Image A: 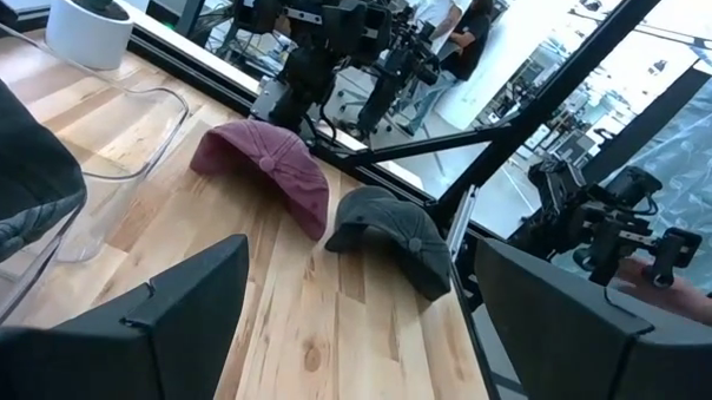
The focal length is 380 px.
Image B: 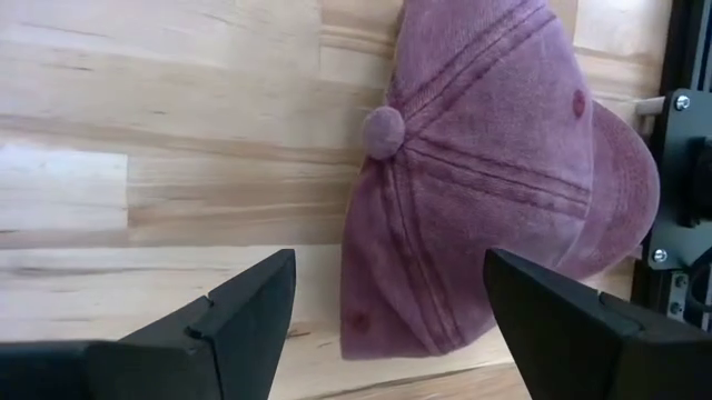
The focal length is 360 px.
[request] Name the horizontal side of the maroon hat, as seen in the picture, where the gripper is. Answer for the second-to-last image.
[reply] Right
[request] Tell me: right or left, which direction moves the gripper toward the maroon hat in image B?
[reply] Right
